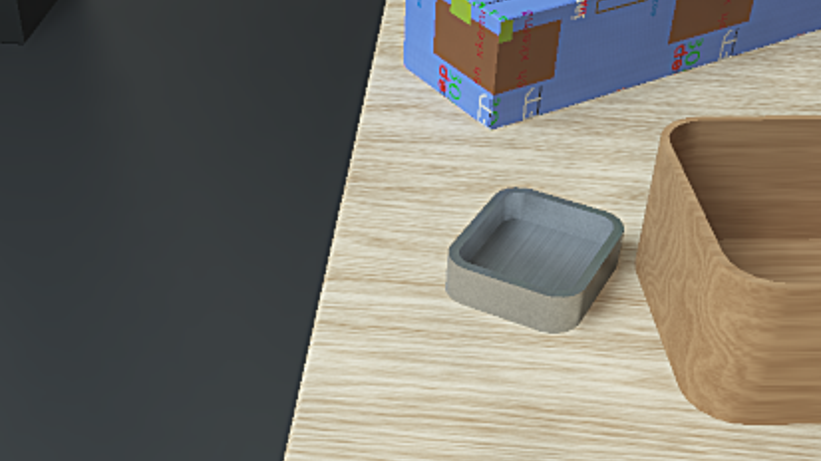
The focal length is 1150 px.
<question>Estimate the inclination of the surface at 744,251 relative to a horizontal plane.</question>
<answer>~0°.</answer>
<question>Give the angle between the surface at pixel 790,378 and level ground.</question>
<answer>~90°.</answer>
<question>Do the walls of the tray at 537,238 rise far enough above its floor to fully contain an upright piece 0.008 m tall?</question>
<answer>Yes.</answer>
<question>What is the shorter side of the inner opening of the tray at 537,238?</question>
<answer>~0.050 m.</answer>
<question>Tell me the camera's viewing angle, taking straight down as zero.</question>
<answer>~56°.</answer>
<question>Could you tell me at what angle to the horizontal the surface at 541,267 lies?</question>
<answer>~0°.</answer>
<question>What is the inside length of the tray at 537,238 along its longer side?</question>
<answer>~0.060 m.</answer>
